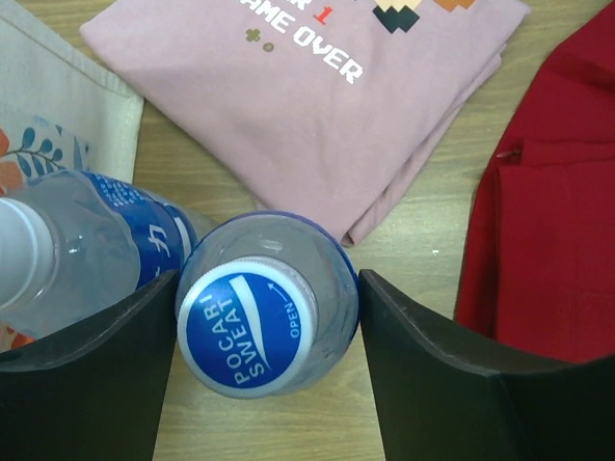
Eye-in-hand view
the depth move for the Pocari Sweat bottle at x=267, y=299 to reach the red garment at x=537, y=281, relative to the camera, is farther
Left/right direction to push the red garment at x=537, y=281 to the Pocari Sweat bottle: left.
